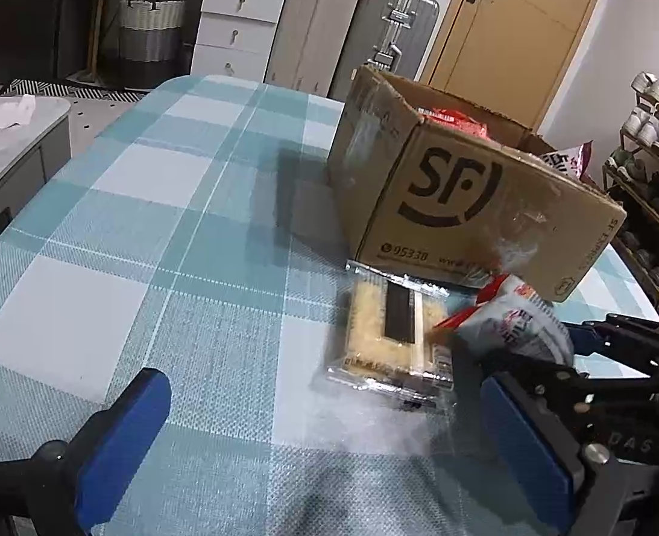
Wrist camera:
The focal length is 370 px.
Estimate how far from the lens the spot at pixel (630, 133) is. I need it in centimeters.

Depth: 149.9 centimeters.

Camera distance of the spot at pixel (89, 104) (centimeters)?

Somewhere near 146.8 centimeters.

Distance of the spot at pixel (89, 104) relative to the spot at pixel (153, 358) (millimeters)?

My estimate is 1923 millimeters.

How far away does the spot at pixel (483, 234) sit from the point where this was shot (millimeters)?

The depth is 262 millimeters.

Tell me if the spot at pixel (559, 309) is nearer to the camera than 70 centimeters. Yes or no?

Yes

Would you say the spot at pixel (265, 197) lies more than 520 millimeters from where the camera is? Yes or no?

No

